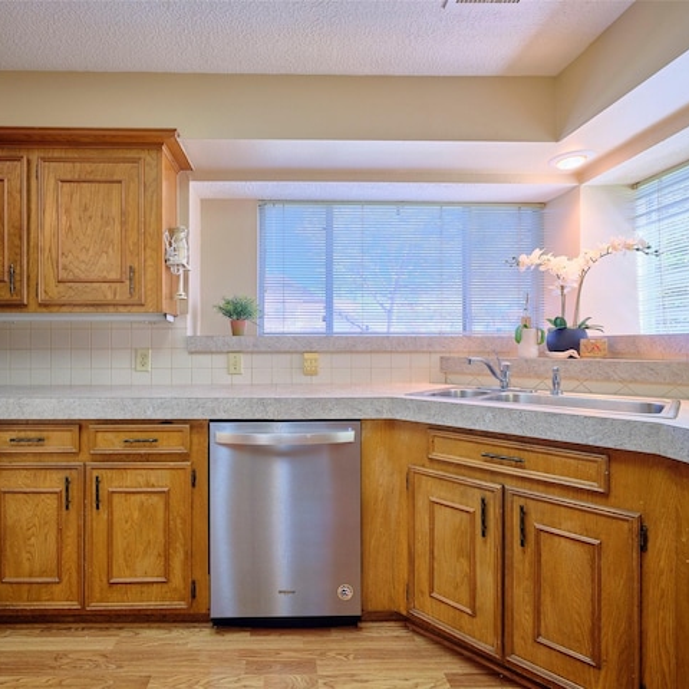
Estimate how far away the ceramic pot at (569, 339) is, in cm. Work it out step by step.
Opposite edges: (546, 337), (587, 337)
Real span ≈ 19.8 cm
Span in the image = 587 − 546 = 41 px
Focal length ≈ 470 px
Depth = focal length × real span / span in the image = 470 × 19.8 / 41 = 227.0 cm
